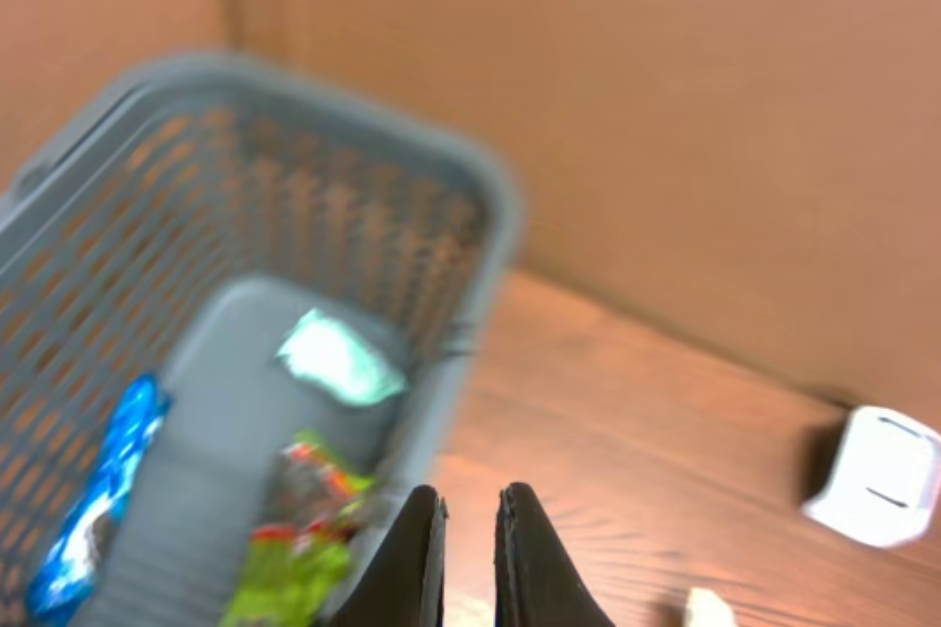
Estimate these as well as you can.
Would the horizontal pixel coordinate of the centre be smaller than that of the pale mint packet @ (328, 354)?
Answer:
no
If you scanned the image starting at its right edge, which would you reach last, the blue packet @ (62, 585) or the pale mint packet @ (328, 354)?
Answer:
the blue packet
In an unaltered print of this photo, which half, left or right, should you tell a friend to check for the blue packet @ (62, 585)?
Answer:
left
